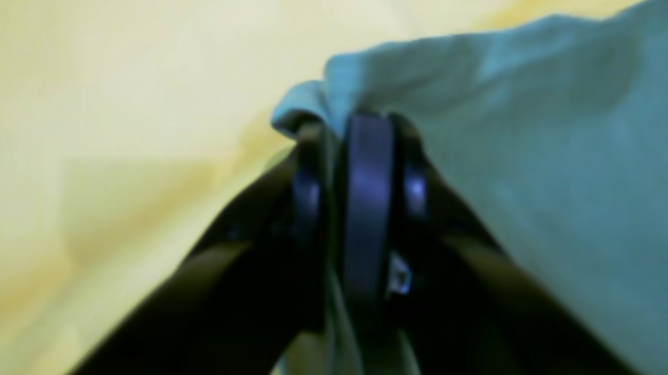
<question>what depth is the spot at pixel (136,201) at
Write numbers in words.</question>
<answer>sixteen centimetres</answer>
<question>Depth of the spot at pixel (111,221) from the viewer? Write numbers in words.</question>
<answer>sixteen centimetres</answer>
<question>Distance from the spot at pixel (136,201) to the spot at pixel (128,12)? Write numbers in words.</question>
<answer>seven centimetres</answer>
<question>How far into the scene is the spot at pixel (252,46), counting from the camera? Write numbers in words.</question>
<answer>eighteen centimetres</answer>
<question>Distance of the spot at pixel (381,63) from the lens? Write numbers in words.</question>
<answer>seventeen centimetres</answer>
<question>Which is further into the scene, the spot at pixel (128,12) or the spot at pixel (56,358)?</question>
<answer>the spot at pixel (128,12)</answer>
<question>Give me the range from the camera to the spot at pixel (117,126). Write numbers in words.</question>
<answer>seventeen centimetres</answer>
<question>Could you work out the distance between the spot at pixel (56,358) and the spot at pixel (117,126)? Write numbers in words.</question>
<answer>seven centimetres</answer>
